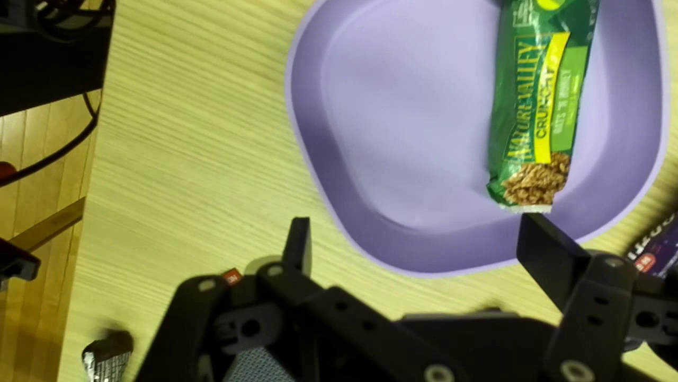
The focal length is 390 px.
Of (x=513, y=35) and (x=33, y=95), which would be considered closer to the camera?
(x=513, y=35)

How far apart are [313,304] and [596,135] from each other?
216 mm

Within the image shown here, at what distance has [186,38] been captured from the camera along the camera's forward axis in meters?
0.227

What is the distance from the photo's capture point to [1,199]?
47.82 inches

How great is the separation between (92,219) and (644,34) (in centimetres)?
35.9

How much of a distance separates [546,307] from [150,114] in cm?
30.8

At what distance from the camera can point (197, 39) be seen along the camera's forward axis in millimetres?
227

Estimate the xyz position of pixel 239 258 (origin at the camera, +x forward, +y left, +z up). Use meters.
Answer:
(0.289, 0.077, -0.054)

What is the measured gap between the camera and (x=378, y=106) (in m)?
0.234

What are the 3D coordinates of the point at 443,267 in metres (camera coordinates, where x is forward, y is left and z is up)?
(0.241, -0.063, -0.051)

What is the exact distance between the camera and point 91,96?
1.032 metres

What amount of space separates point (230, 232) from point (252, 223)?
1.9 centimetres

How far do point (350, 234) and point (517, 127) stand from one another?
0.116 metres

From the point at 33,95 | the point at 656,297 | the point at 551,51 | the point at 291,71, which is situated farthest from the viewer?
the point at 33,95

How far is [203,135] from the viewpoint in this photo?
251 millimetres

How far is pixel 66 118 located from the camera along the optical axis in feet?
3.511

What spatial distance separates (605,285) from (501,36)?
0.148 meters

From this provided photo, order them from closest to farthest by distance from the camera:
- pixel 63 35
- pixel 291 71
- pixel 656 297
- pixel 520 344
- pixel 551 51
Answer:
pixel 520 344
pixel 656 297
pixel 551 51
pixel 291 71
pixel 63 35

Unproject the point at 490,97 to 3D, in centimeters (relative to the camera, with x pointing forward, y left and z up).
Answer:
(22.6, -8.7, 5.2)

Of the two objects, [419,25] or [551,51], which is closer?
[551,51]

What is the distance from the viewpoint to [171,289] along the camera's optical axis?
0.307 m

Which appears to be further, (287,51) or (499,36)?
(287,51)

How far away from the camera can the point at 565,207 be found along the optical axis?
241mm
